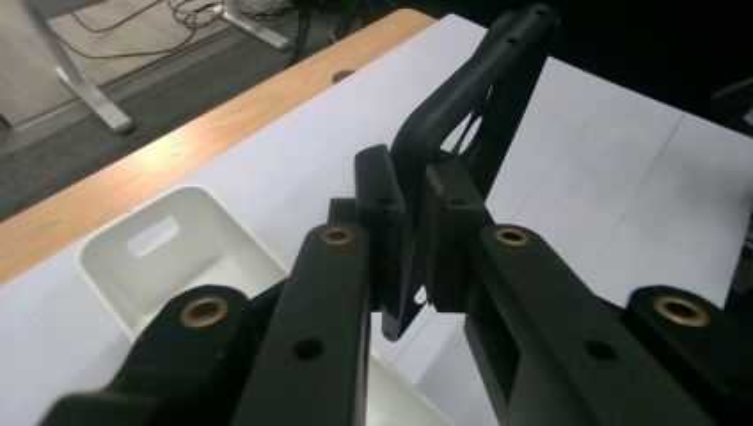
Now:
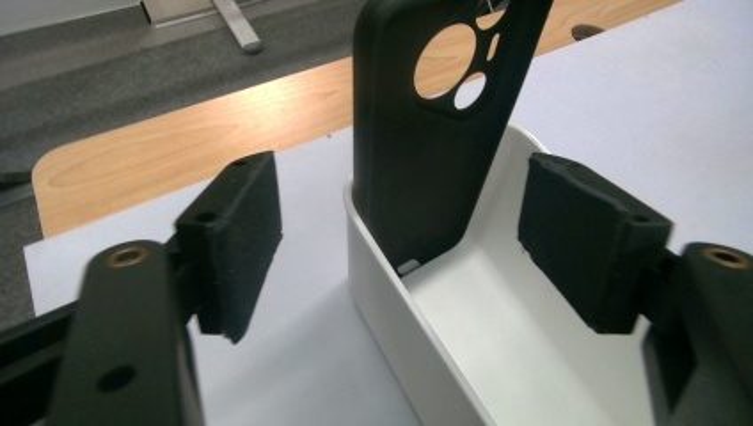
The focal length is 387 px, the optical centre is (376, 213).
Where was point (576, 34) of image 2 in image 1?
[335, 79]
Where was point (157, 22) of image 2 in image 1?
[17, 125]
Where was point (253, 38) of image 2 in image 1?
[123, 119]
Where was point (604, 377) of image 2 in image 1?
hidden
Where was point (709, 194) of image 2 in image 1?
hidden
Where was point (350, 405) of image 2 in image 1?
hidden
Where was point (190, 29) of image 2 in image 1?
[56, 124]
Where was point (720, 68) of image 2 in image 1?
[429, 85]
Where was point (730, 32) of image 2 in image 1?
[440, 56]
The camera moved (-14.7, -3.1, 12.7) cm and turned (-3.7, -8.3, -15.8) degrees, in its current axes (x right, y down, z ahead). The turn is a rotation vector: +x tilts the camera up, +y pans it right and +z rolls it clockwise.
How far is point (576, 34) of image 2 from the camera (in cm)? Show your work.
Same point in image 1: (335, 79)
Lens distortion: small
Corrected for the turn = (335, 79) rotated by (3.7, 8.3, 15.8) degrees = (433, 52)
Parallax in x = 433 - 576 = -143 px
Pixels from centre = 433 - 376 = 57 px
Depth = (focal length · move right - pixels from centre · move ahead) / parallax = (387 · (-14.7) - 57 · 12.7) / (-143) = (-5688.9 - 723.9) / (-143) = -6412.8 / (-143) = 44.8 cm
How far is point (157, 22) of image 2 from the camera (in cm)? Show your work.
Same point in image 1: (17, 125)
Lens distortion: small
Corrected for the turn = (17, 125) rotated by (3.7, 8.3, 15.8) degrees = (138, 30)
Parallax in x = 138 - 157 = -19 px
Pixels from centre = 138 - 376 = -238 px
Depth = (focal length · move right - pixels from centre · move ahead) / parallax = (387 · (-14.7) - (-238) · 12.7) / (-19) = (-5688.9 - (-3022.6)) / (-19) = -2666.3 / (-19) = 140.3 cm
